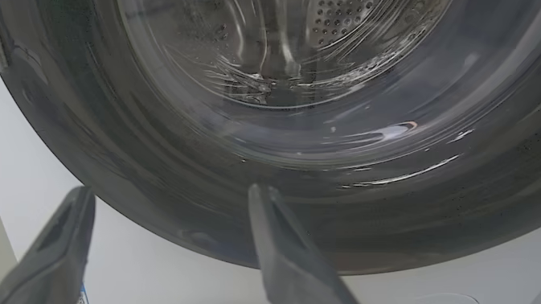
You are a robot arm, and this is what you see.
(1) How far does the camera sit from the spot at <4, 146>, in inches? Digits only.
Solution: 12.7
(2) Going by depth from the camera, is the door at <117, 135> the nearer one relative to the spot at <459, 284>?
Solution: Yes
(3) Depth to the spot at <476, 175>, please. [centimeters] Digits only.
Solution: 35.2
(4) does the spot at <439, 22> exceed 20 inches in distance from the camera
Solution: No
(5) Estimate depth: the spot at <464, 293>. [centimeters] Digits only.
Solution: 49.8
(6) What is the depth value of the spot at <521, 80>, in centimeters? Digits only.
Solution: 32.9
